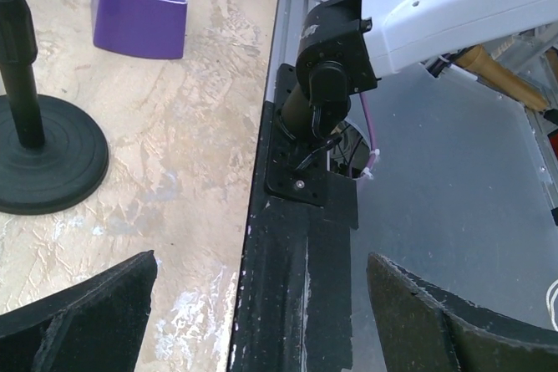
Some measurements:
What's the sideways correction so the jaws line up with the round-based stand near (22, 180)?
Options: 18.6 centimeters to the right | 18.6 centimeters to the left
18.6 centimeters to the left
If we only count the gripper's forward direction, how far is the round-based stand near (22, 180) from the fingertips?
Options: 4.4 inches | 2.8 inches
4.4 inches
